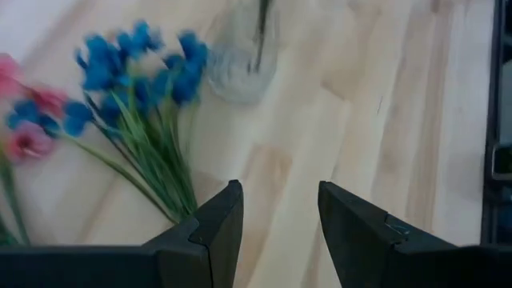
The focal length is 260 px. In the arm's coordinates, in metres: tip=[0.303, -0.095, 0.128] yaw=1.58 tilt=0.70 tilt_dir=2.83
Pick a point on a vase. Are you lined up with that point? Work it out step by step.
Vase: at (242, 62)
Going straight down, the gripper lands at: (231, 211)
Error right in the image ≈ 0.007 m
Error up in the image ≈ 0.157 m
Image right, in the arm's axes = (cos(yaw), sin(yaw)) = (cos(1.58), sin(1.58)) = (-0.009, 1.000)
Image up, in the arm's axes = (-sin(yaw), cos(yaw)) = (-1.000, -0.009)
Move = error right × image right + error up × image up = 0.007 × (-0.009, 1.000) + 0.157 × (-1.000, -0.009) = (-0.157, 0.006) m
Target = tip + move = (0.303, -0.095) + (-0.157, 0.006) = (0.146, -0.089) m
Length of the move = √((-0.157)² + 0.006²) = 0.157 m
Lined up (within 0.02 m)? 0.157 ≥ 0.02, so no
